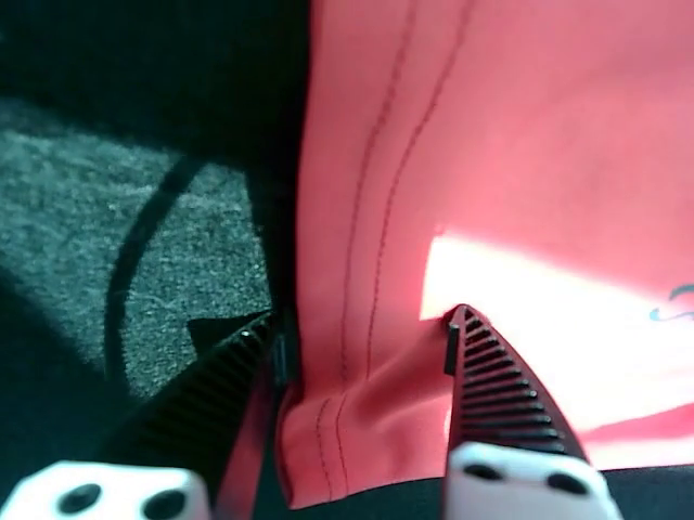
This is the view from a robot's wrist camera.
[request] how much further back is the spot at pixel (638, 257) compared to the spot at pixel (227, 144)
(in centimetres)
[reply] Approx. 2.2 centimeters.
[request] From where the camera stands, is the spot at pixel (343, 77) or the spot at pixel (85, 335) closer?
[reply] The spot at pixel (343, 77).
[request] Distance from the spot at pixel (227, 144) to the spot at pixel (343, 77), in centimetres?
[reply] Approx. 2.9 centimeters.
